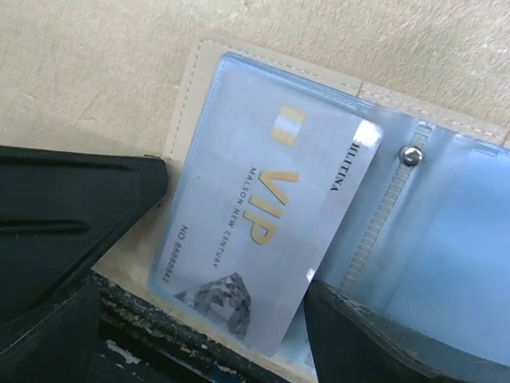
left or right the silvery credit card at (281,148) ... Right
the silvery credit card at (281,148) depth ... 5.8 inches
